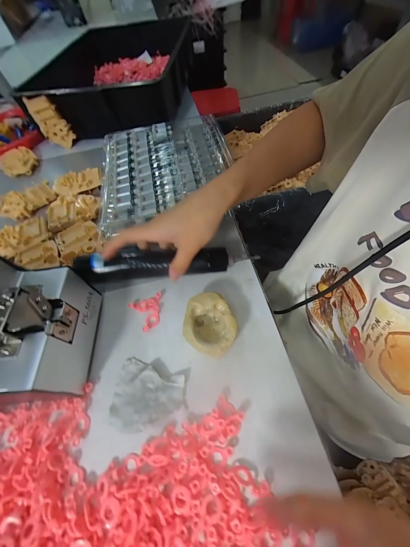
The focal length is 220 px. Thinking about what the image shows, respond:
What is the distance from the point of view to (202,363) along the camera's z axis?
0.25 meters

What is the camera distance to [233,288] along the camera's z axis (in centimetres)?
30.0

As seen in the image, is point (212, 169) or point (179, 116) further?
point (179, 116)

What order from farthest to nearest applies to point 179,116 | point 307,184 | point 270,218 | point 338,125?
point 179,116, point 270,218, point 307,184, point 338,125

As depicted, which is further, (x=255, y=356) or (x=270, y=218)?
(x=270, y=218)

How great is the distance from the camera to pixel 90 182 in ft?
1.39

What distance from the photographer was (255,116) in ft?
2.35

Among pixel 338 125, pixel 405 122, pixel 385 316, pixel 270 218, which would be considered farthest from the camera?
pixel 270 218

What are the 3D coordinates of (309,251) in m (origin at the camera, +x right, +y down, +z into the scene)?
(0.137, -0.029, 0.291)

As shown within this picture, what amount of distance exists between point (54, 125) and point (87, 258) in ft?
1.39

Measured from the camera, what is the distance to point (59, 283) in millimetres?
234

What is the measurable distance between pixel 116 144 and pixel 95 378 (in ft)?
1.24

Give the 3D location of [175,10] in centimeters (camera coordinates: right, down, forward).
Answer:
(-17.5, -153.5, 129.7)

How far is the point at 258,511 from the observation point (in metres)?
0.18

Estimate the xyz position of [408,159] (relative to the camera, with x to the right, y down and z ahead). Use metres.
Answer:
(0.153, -0.086, 0.167)

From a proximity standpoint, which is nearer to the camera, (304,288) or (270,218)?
(304,288)

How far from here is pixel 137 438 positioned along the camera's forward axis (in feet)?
0.72

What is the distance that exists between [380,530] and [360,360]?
0.14 m

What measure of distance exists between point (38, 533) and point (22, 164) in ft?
2.00

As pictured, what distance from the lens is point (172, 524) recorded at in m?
0.18

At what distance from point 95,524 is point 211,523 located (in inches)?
3.80

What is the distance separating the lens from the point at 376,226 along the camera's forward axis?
0.657 ft

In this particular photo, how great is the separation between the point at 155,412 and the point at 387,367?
0.757 feet
